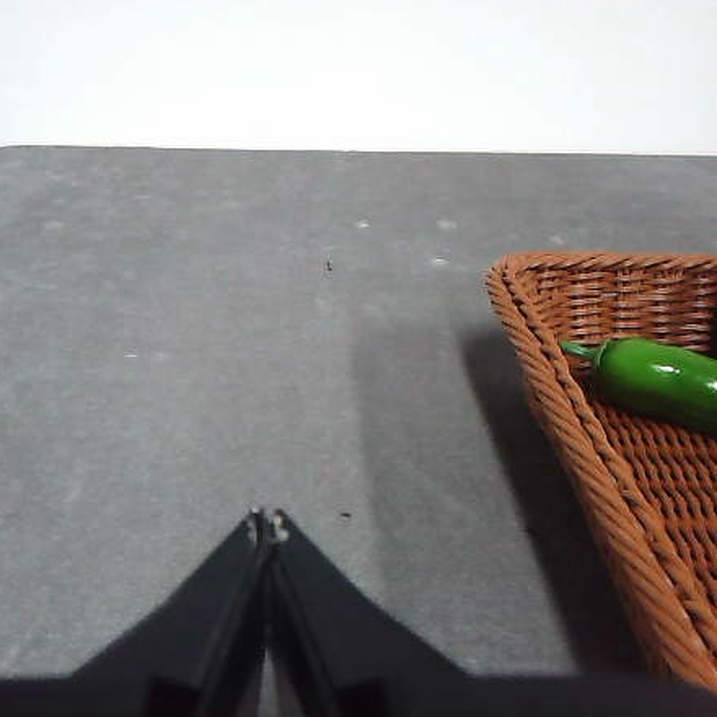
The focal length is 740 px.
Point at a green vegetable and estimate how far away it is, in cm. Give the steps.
Position in the image: (668, 383)
Edge pixels: (661, 419), (684, 349)
Apparent span = sqrt((684 - 661)^2 + (419 - 349)^2) = 74 px
Physical span ≈ 3.1 cm
Depth = focal length * physical span / apparent span = 740 * 3.1 / 74 = 31.0 cm
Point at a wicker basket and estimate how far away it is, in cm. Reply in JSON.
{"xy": [680, 505], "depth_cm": 28.8}
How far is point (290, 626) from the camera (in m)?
0.096
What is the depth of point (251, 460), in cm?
32.9
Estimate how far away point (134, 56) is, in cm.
68.7
